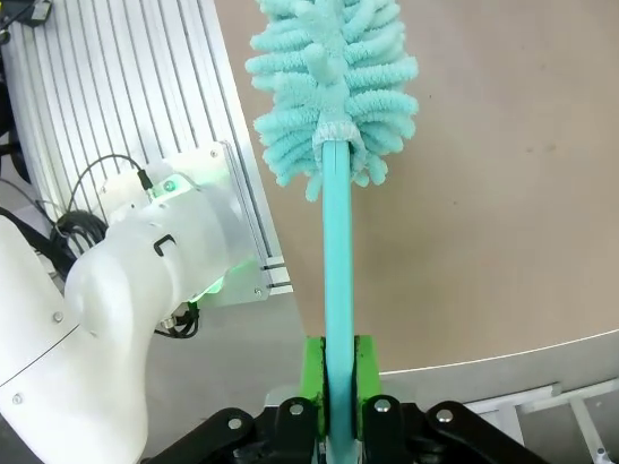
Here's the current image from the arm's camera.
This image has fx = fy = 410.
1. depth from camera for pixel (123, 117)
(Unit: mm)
approximately 567 mm
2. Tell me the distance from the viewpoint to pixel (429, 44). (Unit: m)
approximately 0.334 m
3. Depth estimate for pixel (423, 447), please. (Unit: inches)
approximately 3.7 in
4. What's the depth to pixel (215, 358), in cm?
approximately 151.5 cm
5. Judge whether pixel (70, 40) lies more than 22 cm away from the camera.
yes
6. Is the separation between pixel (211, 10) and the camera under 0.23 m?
no
